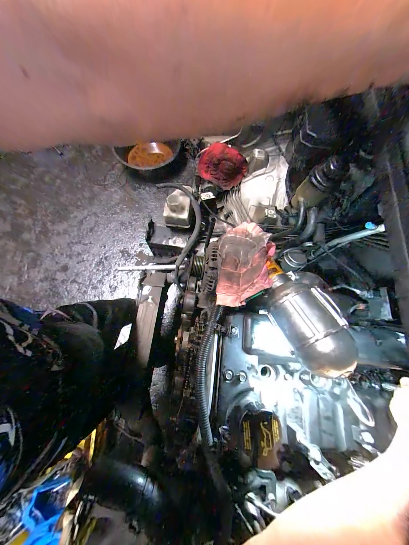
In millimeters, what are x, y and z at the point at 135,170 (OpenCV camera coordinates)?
(-648, -963, 1706)

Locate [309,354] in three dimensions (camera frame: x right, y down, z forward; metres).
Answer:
(0.140, 0.110, 0.241)

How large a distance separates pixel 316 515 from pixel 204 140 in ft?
3.583

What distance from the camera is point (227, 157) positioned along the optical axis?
2.370ft

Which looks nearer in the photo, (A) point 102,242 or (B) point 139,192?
(A) point 102,242

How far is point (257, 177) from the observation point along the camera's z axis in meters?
0.746

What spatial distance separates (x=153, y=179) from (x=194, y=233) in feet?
3.884

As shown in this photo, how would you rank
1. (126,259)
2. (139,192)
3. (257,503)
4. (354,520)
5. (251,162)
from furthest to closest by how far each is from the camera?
(139,192)
(126,259)
(251,162)
(257,503)
(354,520)

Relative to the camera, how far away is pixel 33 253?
4.939 feet

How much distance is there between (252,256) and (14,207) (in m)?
2.157

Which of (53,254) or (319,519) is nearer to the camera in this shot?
(319,519)

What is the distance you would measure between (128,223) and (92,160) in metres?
0.767

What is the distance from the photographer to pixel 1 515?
3.059 feet

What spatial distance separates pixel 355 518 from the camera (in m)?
0.179

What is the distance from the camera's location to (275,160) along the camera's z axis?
0.719 meters

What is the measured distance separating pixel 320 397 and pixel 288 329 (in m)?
0.176

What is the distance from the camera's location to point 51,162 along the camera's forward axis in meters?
1.670

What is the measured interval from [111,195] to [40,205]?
59.4 cm

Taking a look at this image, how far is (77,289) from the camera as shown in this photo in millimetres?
1406

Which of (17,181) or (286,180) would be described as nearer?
(286,180)

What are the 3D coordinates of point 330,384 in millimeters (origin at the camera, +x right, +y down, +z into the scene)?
(245, 219, 352)

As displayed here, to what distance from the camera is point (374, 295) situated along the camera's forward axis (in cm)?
39.4

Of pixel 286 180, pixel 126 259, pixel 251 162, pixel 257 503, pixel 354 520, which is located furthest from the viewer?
pixel 126 259
